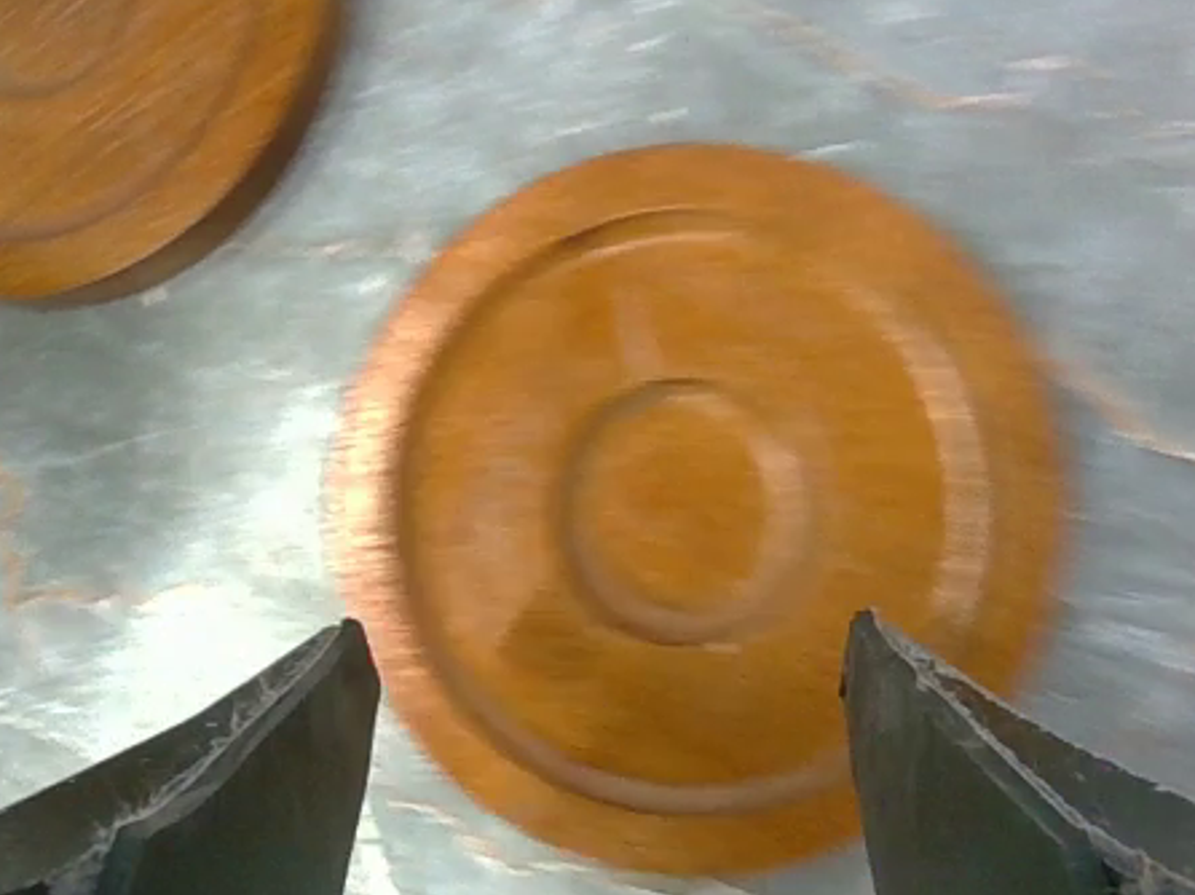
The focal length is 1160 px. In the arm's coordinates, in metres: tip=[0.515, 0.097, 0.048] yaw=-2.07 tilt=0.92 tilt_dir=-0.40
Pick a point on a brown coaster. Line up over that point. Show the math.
Brown coaster: pixel (697, 440)
Where the gripper would land: (631, 633)
Offset right in the image: about 0.010 m
Offset up in the image: about 0.029 m
Image right, in the arm's axes = (cos(yaw), sin(yaw)) = (cos(-2.07), sin(-2.07)) = (-0.479, -0.878)
Image up, in the arm's axes = (-sin(yaw), cos(yaw)) = (0.878, -0.479)
Move = offset right * image right + offset up * image up = 0.010 * (-0.479, -0.878) + 0.029 * (0.878, -0.479) = (0.021, -0.023) m
New position = tip + move = (0.515, 0.097) + (0.021, -0.023) = (0.536, 0.074) m
Distance to move = sqrt(0.021^2 + (-0.023)^2) = 0.031 m
Lined up to begin with (within 0.02 m)? 0.031 >= 0.02, so no
